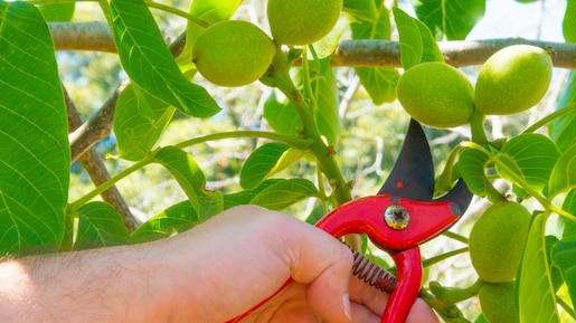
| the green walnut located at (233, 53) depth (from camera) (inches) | 31 |
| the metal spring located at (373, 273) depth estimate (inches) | 32 |
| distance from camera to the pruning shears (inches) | 32 |
